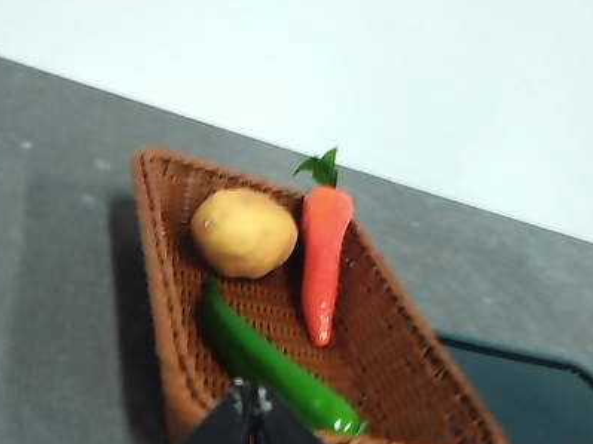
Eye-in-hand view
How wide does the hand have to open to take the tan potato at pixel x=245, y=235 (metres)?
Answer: Approximately 0.070 metres.
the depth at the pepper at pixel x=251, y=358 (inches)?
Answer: About 15.2 inches.
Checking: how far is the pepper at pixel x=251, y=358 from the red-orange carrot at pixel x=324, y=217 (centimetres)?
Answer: Estimated: 16.7 centimetres.
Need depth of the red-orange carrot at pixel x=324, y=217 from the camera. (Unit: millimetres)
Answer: Estimated at 515 millimetres.
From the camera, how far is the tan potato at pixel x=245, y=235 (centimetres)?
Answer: Maybe 45.8 centimetres.
